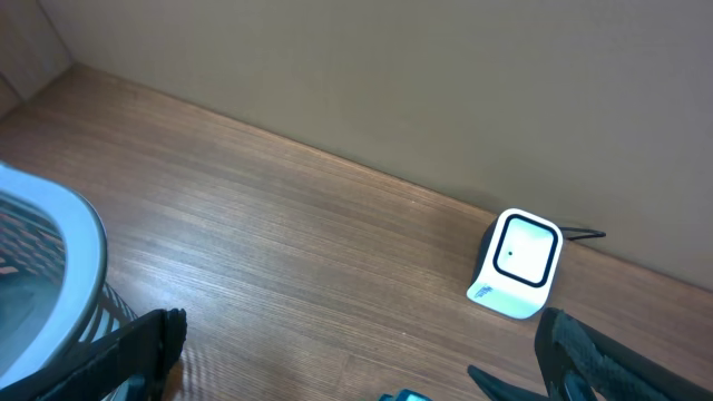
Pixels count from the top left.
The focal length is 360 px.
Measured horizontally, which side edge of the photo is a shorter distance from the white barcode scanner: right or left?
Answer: right
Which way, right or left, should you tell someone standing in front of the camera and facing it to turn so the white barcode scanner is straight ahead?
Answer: left
